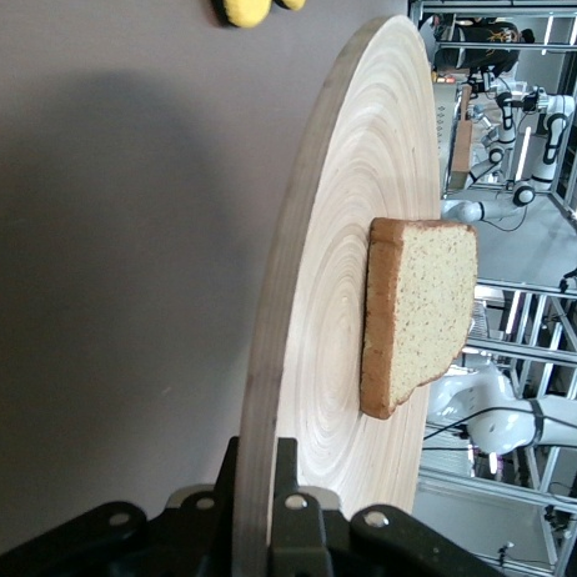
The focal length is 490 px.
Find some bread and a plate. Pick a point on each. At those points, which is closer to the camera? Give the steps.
Bread: at (420, 309), depth ≈ 25.3 cm
Plate: at (325, 265), depth ≈ 19.2 cm
Comparison: 19.2 < 25.3
Closer to the camera: plate
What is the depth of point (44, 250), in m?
0.207
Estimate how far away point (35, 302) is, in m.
0.206
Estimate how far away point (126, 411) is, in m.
0.283
